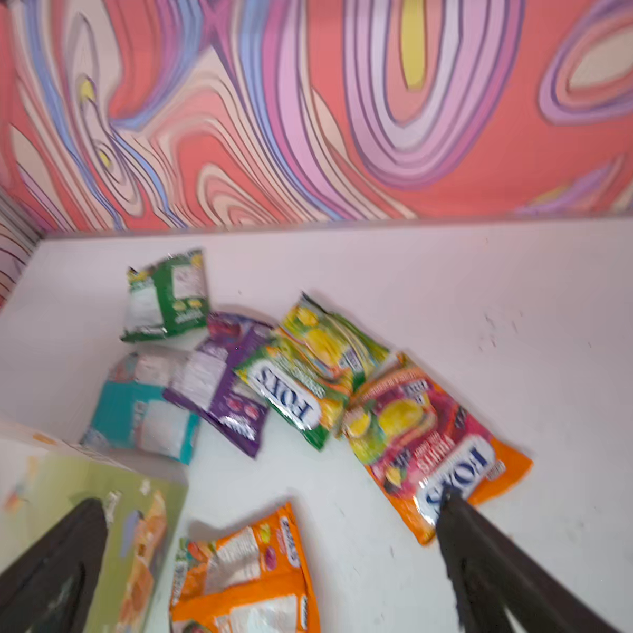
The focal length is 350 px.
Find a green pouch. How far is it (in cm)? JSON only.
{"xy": [168, 295], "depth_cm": 54.5}
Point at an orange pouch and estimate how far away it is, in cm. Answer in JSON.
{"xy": [241, 578], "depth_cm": 33.8}
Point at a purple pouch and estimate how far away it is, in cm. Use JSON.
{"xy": [207, 387], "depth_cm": 43.9}
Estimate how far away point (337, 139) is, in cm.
50.7
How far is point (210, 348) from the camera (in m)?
0.462
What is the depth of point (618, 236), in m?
0.478
